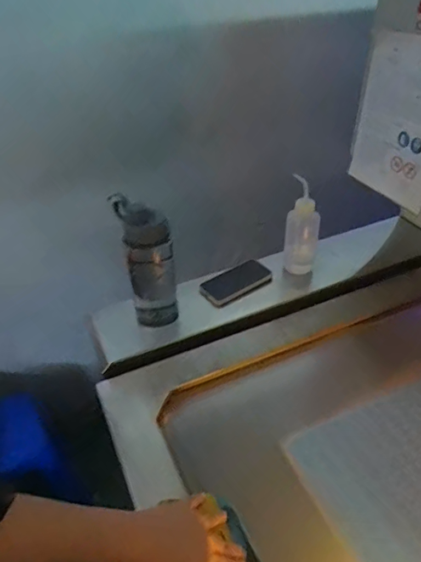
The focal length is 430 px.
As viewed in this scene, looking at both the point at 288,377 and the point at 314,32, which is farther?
the point at 314,32

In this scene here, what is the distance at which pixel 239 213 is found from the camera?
1.508 metres

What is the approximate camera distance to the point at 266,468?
2.625ft

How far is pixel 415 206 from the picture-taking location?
2.796ft

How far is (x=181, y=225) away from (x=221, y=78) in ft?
1.528

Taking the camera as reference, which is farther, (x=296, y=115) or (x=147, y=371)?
(x=296, y=115)

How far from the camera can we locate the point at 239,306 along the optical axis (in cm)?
92.6

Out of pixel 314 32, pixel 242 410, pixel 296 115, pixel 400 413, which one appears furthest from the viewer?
pixel 296 115

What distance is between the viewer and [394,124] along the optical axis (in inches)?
32.02

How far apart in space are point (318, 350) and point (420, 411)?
20.6cm

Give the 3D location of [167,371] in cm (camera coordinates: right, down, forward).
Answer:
(-8.0, 16.8, 80.9)

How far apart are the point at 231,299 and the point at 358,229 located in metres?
0.416

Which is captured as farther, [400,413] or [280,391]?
[280,391]

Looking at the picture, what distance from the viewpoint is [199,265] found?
1554 mm

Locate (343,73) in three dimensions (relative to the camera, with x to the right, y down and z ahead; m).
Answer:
(0.434, -0.675, 1.411)

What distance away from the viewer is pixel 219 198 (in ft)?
4.785

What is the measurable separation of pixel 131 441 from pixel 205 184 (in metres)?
0.917

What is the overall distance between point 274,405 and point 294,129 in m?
0.980

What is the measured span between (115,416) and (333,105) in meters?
1.218

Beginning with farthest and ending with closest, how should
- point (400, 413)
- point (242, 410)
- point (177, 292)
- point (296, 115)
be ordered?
point (296, 115), point (177, 292), point (242, 410), point (400, 413)

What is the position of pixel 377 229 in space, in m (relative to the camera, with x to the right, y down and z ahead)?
(0.439, -0.136, 1.140)

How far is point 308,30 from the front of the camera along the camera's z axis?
126.5 centimetres

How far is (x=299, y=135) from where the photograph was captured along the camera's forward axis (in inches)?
57.78
